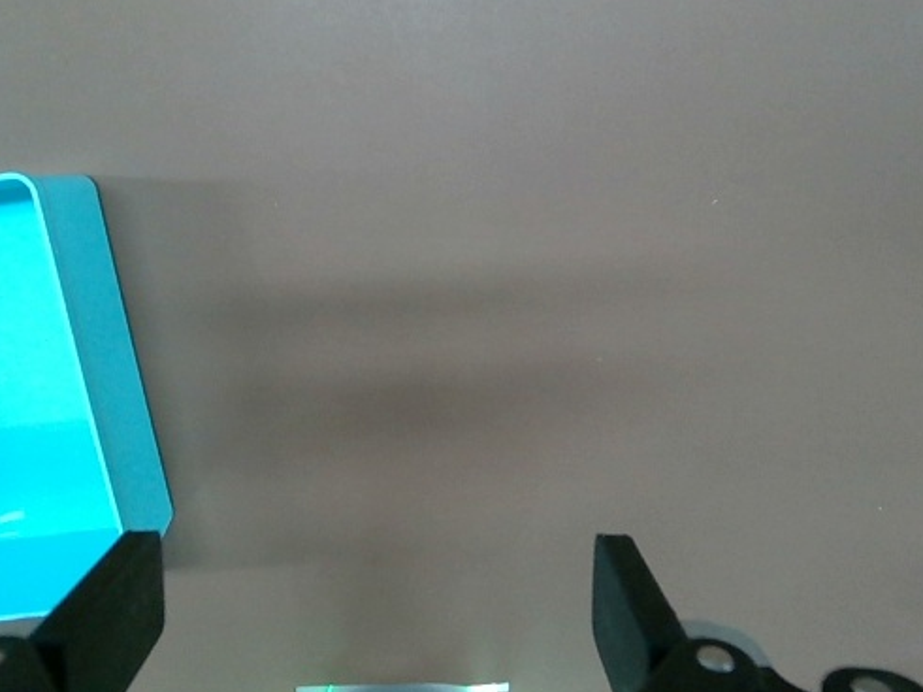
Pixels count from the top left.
To line up with the bin seen at (104, 362), the gripper must shift left.
The bin seen at (104, 362) lies ahead of the gripper tips, along the gripper axis, by 15 inches.
